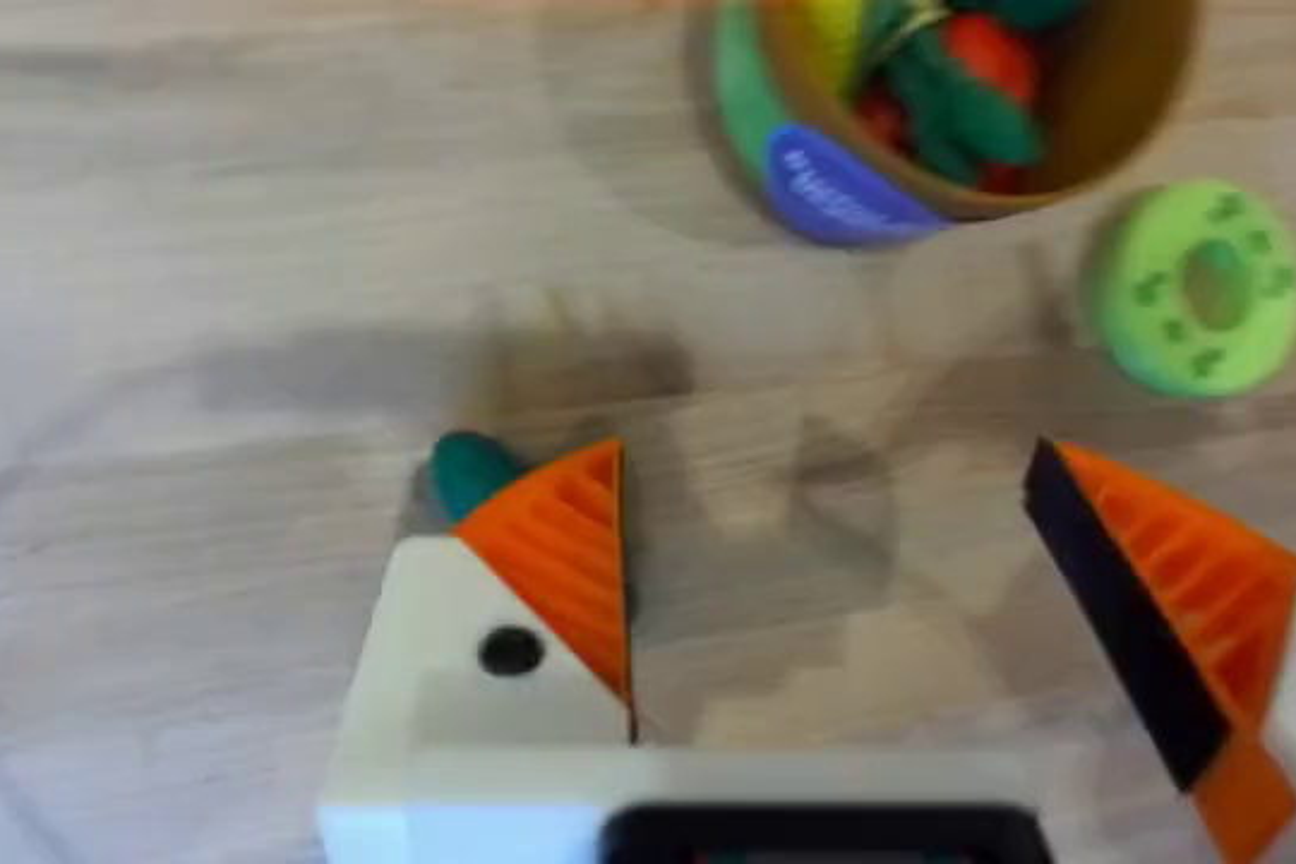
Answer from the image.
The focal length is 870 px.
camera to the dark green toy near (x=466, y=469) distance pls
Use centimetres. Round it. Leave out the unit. 28
